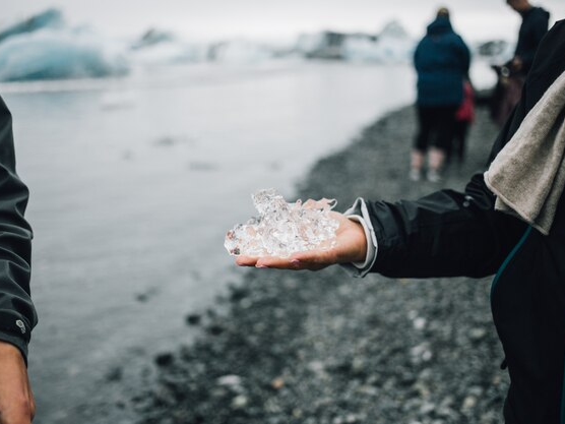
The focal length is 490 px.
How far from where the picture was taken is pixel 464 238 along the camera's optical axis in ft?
6.18

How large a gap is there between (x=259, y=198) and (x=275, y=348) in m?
3.90

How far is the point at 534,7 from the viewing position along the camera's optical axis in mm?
6264

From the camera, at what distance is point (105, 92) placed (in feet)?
142

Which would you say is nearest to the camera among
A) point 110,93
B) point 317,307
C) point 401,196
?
point 317,307

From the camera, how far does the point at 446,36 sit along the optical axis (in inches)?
334

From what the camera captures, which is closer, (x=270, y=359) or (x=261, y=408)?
(x=261, y=408)

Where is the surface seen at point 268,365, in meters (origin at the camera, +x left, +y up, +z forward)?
(0.16, -1.81, 5.71)

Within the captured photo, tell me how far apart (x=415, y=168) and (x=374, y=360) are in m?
6.65

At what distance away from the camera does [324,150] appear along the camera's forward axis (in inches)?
851

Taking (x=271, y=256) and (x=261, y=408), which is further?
(x=261, y=408)

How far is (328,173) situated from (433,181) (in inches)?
224

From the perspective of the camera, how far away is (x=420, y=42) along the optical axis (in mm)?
8839

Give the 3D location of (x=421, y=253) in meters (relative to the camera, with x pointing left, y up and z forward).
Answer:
(-0.54, -0.16, 1.90)

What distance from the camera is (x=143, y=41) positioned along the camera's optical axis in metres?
75.1

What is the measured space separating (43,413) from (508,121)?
5.71 metres

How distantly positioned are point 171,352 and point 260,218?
453 cm

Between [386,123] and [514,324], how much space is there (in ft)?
85.7

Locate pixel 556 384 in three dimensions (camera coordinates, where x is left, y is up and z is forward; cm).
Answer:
(-89, -56, 158)

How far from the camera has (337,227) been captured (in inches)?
81.3

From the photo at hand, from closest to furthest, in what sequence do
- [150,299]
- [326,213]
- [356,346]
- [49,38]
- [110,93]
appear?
[326,213] < [356,346] < [150,299] < [49,38] < [110,93]

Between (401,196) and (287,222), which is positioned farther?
(401,196)

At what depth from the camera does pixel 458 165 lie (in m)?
11.5
